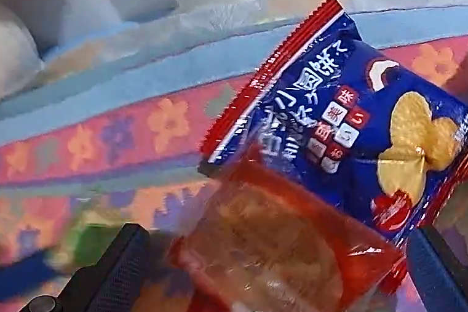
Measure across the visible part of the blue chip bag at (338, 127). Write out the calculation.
Physical size ~ 10.0 cm
Edges: (257, 71), (445, 201)
Apparent size = sqrt((445 - 257)**2 + (201 - 71)**2) = 229 px
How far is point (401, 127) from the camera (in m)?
0.143
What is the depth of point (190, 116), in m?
0.206
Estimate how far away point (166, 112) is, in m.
0.213
